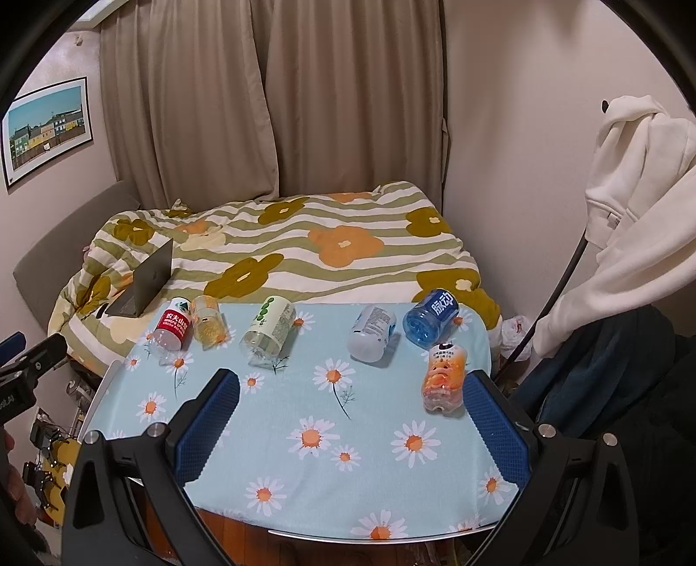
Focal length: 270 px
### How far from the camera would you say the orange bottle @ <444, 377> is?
It's about 31.3 centimeters away.

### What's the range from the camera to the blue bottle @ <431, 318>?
Depth: 39.1 centimeters.

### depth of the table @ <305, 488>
Estimated at 26.2 centimeters.

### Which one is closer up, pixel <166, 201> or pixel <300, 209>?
Pixel <300, 209>.

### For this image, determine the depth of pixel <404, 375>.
Approximately 38.5 centimeters.

